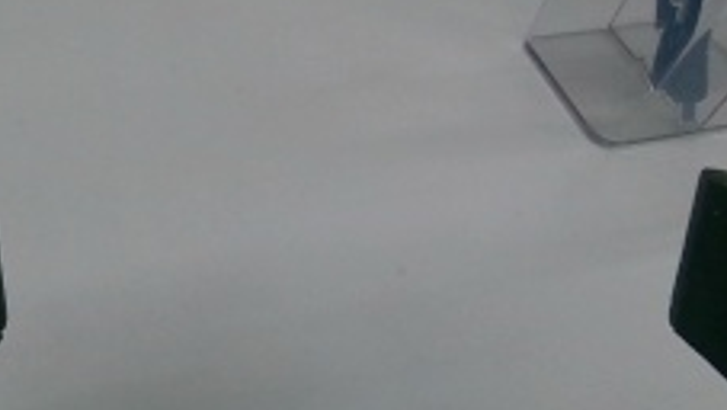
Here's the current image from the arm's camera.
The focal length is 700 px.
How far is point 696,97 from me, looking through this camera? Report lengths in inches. 9.6 in
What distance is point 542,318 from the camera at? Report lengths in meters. 0.204 m
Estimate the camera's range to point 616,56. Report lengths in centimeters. 23.7 cm
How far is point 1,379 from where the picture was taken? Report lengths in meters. 0.159 m
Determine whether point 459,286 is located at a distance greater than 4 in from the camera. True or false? True
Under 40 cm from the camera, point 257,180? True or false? True
